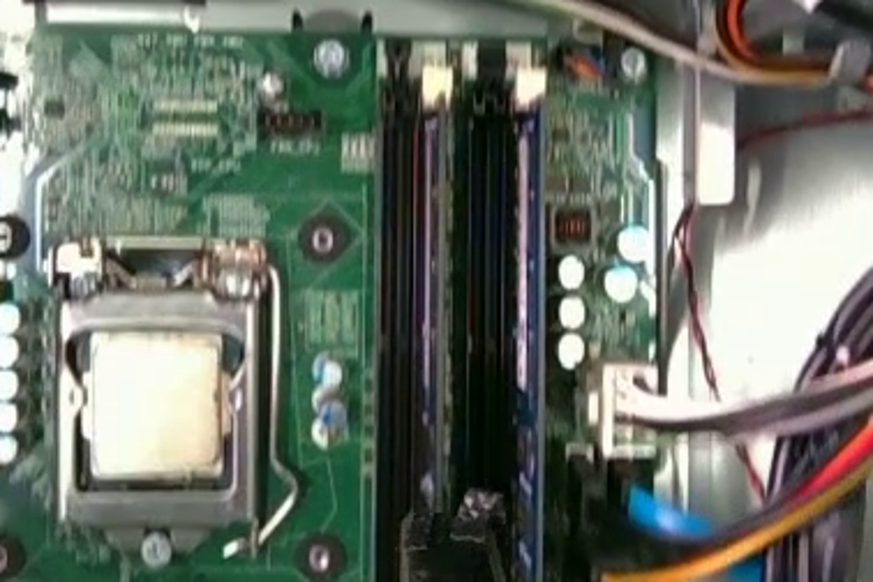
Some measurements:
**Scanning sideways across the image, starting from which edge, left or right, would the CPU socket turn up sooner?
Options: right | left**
left

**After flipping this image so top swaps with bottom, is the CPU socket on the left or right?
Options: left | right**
left

